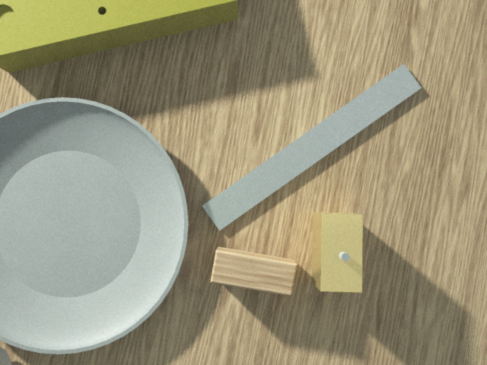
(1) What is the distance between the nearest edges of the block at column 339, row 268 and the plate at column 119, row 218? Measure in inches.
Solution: ~4.3 inches
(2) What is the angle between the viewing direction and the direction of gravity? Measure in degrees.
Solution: ~3 deg
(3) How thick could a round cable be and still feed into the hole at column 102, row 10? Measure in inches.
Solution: ~0.3 inches
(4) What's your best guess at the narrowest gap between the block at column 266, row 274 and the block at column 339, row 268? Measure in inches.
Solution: ~0.7 inches
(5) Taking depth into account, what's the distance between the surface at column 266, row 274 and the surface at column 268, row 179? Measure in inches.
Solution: ~3.4 inches
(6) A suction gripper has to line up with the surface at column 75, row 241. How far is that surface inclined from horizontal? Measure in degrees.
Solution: ~0 deg
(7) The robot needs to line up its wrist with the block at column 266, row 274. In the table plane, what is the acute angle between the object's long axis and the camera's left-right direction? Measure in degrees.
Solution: ~10 deg
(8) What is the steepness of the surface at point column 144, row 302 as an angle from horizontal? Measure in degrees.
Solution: ~27 deg
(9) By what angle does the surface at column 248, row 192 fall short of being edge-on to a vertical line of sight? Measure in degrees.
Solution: ~90 deg
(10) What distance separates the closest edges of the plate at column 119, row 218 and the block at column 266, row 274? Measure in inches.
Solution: ~1.0 inches
